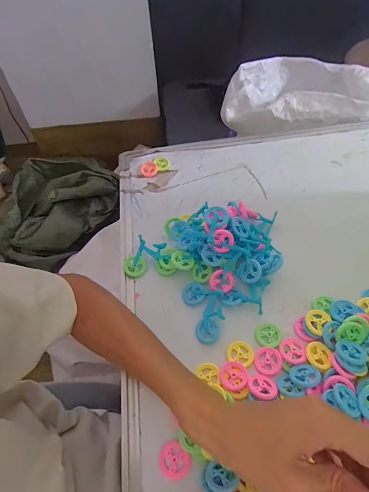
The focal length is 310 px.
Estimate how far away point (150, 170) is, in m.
0.528
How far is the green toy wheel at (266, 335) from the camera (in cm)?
35.3
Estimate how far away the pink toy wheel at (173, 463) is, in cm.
28.9
